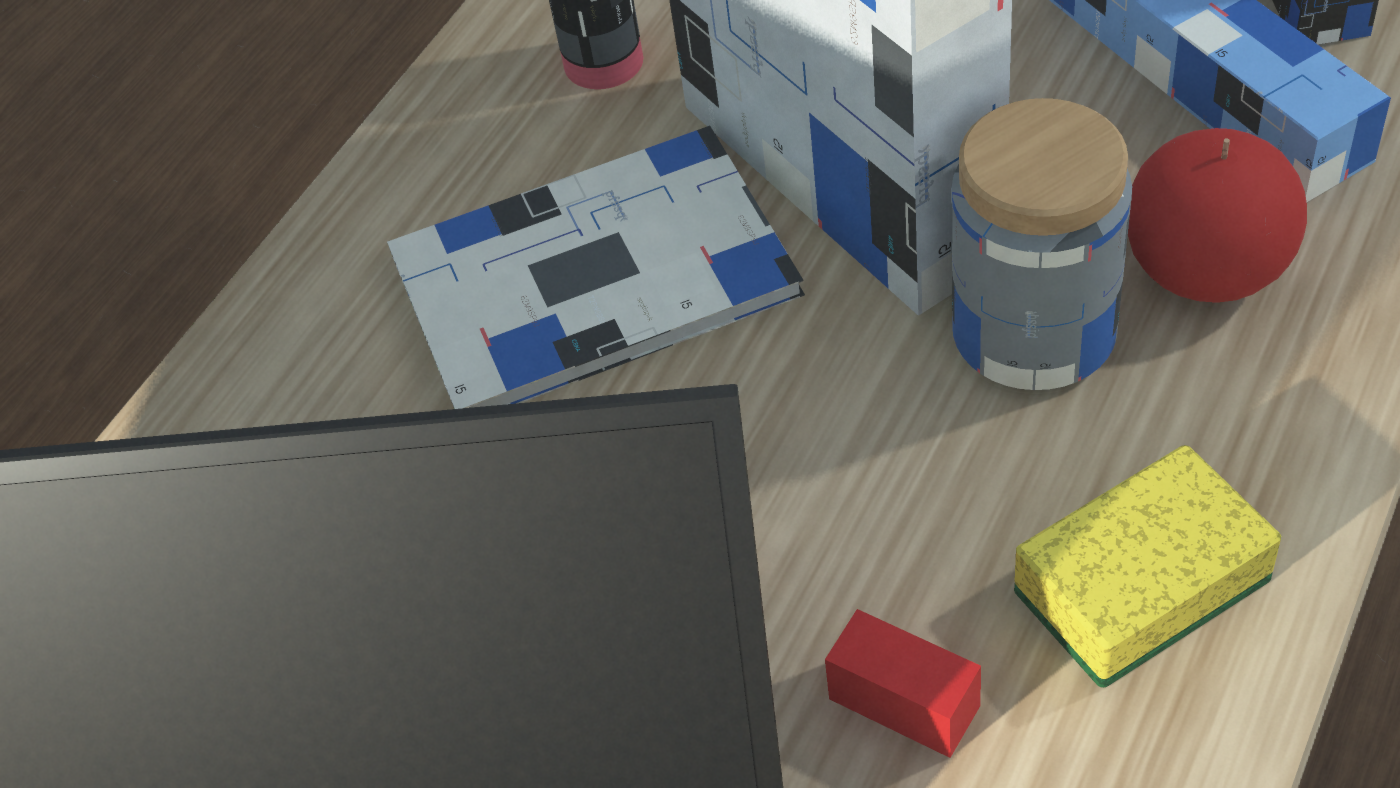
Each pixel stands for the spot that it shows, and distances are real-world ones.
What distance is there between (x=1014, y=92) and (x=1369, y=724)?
2.335 ft

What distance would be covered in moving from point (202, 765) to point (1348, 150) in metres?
0.58

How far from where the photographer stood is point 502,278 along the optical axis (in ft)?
2.92

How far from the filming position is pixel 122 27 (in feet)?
6.90

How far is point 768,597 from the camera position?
2.543ft

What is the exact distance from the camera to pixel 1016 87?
0.95 m

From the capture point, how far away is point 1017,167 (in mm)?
753

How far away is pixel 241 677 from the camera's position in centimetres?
63.5

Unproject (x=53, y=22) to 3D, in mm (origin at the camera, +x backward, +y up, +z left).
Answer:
(-2123, 426, 741)

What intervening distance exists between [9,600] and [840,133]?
15.90 inches

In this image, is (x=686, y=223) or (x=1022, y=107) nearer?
(x=1022, y=107)

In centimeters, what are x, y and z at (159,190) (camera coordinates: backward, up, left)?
(-192.9, 21.2, 56.3)

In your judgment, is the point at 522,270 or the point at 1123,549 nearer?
the point at 1123,549

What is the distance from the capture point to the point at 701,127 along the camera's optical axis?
0.95 meters

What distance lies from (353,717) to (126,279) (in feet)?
4.31

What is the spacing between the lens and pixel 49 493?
0.60m

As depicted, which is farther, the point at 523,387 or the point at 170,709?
the point at 523,387
